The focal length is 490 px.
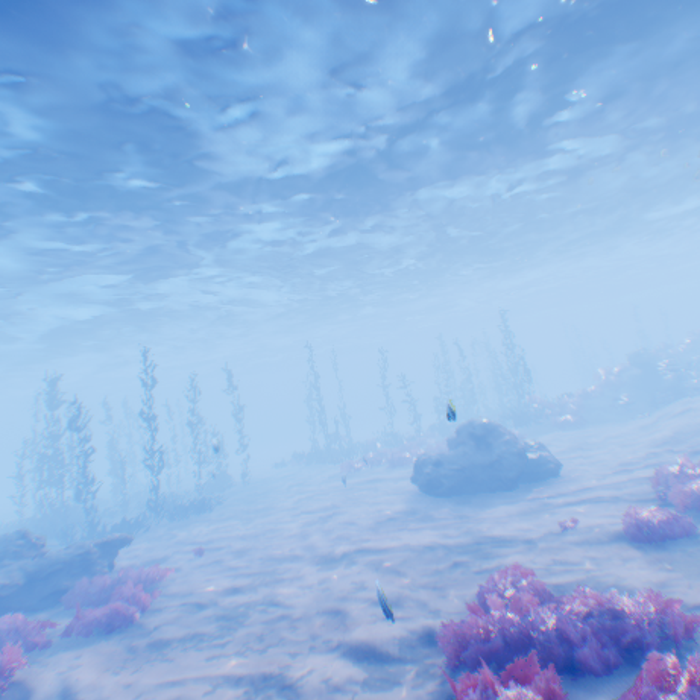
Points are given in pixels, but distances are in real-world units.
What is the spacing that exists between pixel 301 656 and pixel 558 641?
3.84m

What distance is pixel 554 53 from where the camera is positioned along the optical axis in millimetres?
13800

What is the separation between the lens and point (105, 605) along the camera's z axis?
1111 centimetres

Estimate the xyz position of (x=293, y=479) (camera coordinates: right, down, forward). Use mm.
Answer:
(-3290, 7366, 29583)

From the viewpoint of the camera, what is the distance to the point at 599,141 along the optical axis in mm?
20395

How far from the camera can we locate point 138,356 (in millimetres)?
52787

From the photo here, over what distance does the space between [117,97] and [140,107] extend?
65cm

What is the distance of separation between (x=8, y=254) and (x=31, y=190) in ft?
21.2

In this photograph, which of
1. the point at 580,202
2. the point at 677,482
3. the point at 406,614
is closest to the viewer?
the point at 406,614

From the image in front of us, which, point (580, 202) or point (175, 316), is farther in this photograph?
point (175, 316)

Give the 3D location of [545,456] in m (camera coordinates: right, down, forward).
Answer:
(6.84, 3.60, 17.47)

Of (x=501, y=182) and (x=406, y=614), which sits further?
(x=501, y=182)

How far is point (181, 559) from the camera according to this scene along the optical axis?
1563 centimetres

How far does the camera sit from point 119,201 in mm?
18183

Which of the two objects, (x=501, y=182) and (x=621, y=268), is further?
(x=621, y=268)

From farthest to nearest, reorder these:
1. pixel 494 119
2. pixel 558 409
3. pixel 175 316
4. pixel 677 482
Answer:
1. pixel 175 316
2. pixel 558 409
3. pixel 494 119
4. pixel 677 482

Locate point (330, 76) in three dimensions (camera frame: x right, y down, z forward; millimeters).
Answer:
(-565, -7851, 13097)

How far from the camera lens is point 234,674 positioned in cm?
794

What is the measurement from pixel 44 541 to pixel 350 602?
10.4 m

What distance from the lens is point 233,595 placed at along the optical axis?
1145 centimetres

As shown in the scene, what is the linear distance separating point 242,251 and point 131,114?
42.5 feet

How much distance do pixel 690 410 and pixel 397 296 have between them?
28.5m

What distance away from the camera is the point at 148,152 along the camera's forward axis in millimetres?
15296
